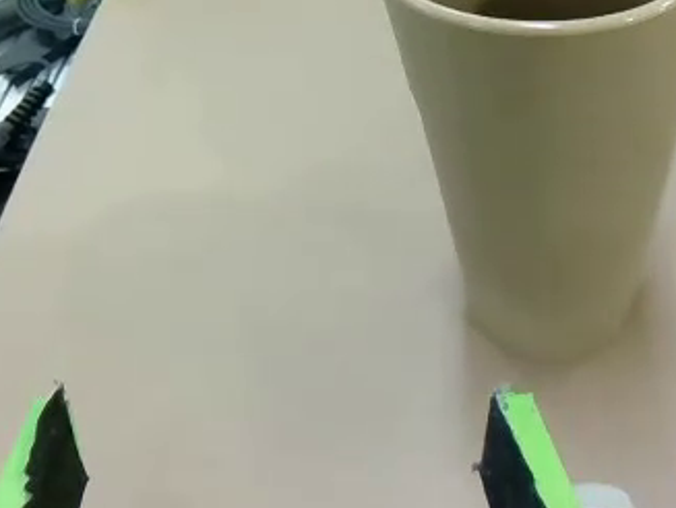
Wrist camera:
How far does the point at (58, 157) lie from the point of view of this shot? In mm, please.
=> 405mm
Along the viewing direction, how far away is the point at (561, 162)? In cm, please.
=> 18cm
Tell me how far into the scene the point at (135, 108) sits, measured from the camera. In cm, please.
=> 42cm
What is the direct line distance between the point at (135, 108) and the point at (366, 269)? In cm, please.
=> 19cm
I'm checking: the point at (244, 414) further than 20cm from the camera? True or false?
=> true
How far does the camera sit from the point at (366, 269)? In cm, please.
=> 32cm
